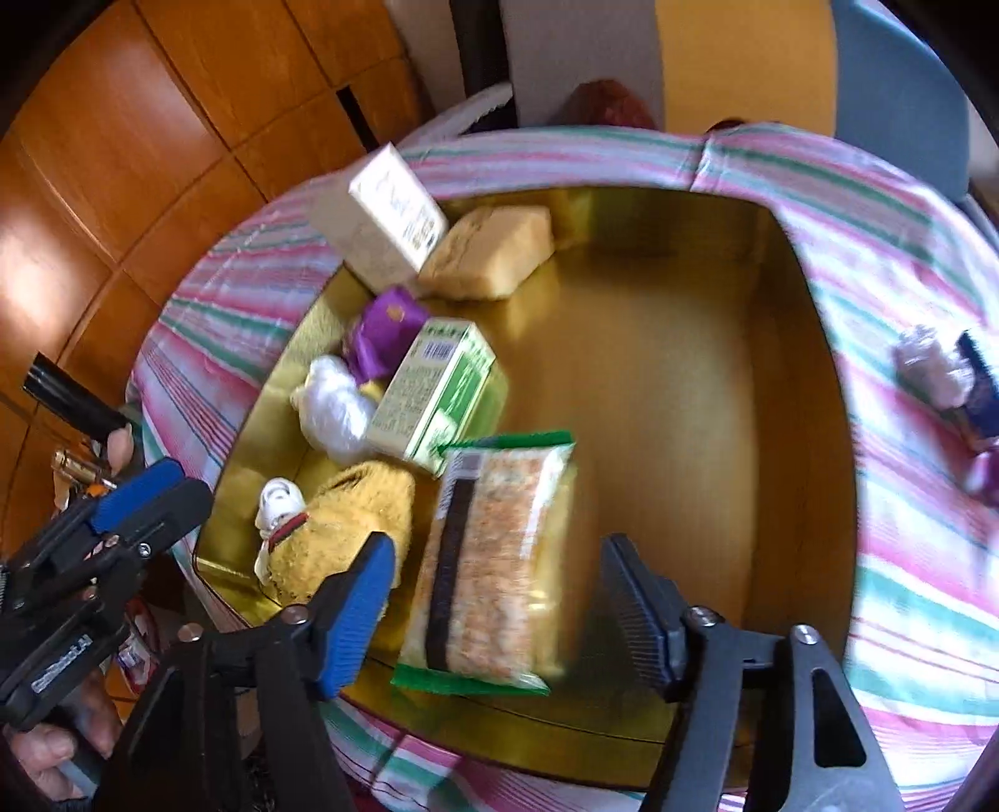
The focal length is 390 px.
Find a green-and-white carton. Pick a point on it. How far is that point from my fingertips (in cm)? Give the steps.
Where the fingertips would meet: pixel (499, 543), depth ≈ 12.9 cm
Green-and-white carton: pixel (437, 394), depth ≈ 16.7 cm
Ahead = object depth − fingertip depth = 16.7 − 12.9 = 3.8 cm
Right of the fingertips ≈ -2.7 cm
Down from the fingertips ≈ -5.5 cm
Straight-line distance = √(ahead² + right² + down²) = √(3.8² + (-2.7)² + (-5.5)²) = 7.2 cm
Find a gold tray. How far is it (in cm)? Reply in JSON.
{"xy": [687, 313], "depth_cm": 19.0}
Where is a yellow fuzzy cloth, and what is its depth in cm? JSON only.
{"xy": [350, 519], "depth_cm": 13.4}
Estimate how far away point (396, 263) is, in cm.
21.8
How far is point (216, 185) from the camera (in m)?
0.579
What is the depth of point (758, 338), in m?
0.168
